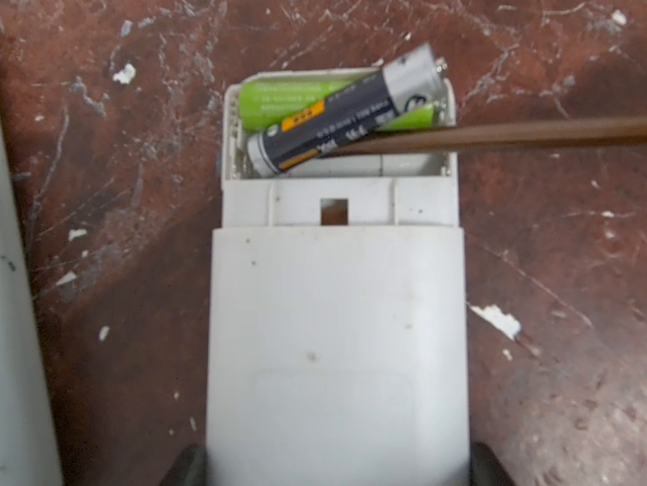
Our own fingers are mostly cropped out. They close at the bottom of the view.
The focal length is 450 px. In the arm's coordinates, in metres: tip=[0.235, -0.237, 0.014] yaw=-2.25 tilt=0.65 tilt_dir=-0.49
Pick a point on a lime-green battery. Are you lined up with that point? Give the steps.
Lime-green battery: at (284, 97)
Where the gripper would land if lowered straight down: (338, 476)
Error right in the picture ≈ -0.010 m
Error up in the picture ≈ 0.075 m
Picture right, in the arm's axes = (cos(yaw), sin(yaw)) = (cos(-2.25), sin(-2.25)) = (-0.628, -0.778)
Picture up, in the arm's axes = (-sin(yaw), cos(yaw)) = (0.778, -0.628)
Move = error right * picture right + error up * picture up = -0.010 * (-0.628, -0.778) + 0.075 * (0.778, -0.628) = (0.065, -0.039) m
Goal = tip + move = (0.235, -0.237) + (0.065, -0.039) = (0.300, -0.276) m
Distance to move = sqrt(0.065^2 + (-0.039)^2) = 0.076 m
Lined up (within 0.02 m)? 0.076 >= 0.02, so no
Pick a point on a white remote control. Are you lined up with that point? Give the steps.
White remote control: at (335, 346)
Where the gripper would land if lowered straight down: (338, 476)
Error right in the picture ≈ 0.001 m
Error up in the picture ≈ 0.025 m
Picture right, in the arm's axes = (cos(yaw), sin(yaw)) = (cos(-2.25), sin(-2.25)) = (-0.628, -0.778)
Picture up, in the arm's axes = (-sin(yaw), cos(yaw)) = (0.778, -0.628)
Move = error right * picture right + error up * picture up = 0.001 * (-0.628, -0.778) + 0.025 * (0.778, -0.628) = (0.019, -0.016) m
Goal = tip + move = (0.235, -0.237) + (0.019, -0.016) = (0.254, -0.253) m
Distance to move = sqrt(0.019^2 + (-0.016)^2) = 0.025 m
Lined up (within 0.02 m)? 0.025 >= 0.02, so no
